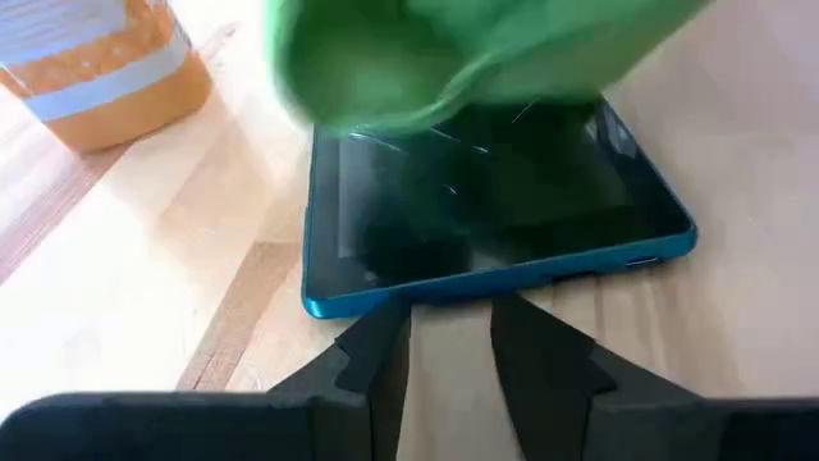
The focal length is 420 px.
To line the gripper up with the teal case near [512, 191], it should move 0.021 m right and 0.024 m up.
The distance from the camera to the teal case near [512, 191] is 0.129 m.
